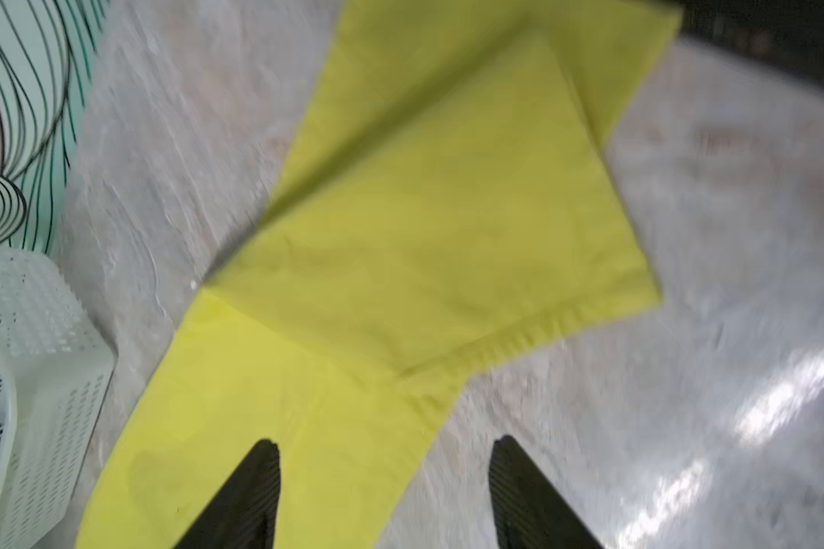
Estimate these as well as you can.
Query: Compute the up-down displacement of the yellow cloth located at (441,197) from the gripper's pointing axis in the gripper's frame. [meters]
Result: Up 0.003 m
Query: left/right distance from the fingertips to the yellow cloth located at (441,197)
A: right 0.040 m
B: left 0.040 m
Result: A
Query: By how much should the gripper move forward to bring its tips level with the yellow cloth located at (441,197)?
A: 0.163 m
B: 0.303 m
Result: A
